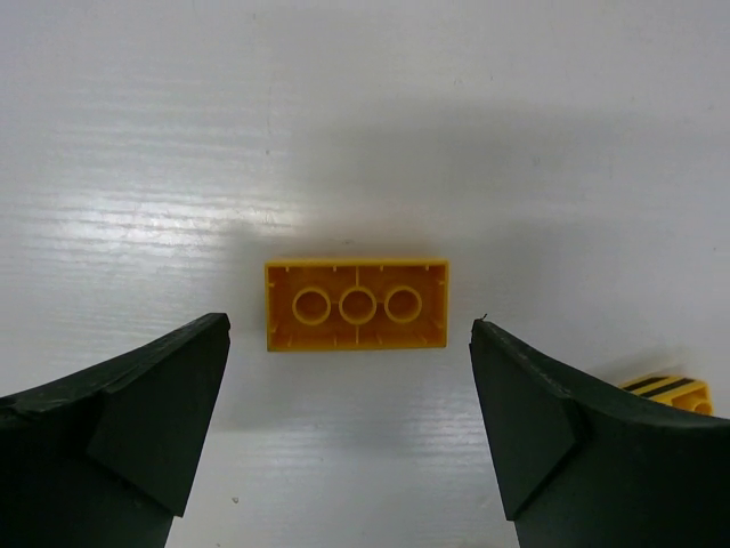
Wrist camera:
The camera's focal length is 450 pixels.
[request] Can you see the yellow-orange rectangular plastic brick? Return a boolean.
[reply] true
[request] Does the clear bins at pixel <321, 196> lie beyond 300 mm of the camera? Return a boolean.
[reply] I can't find the clear bins in this picture.
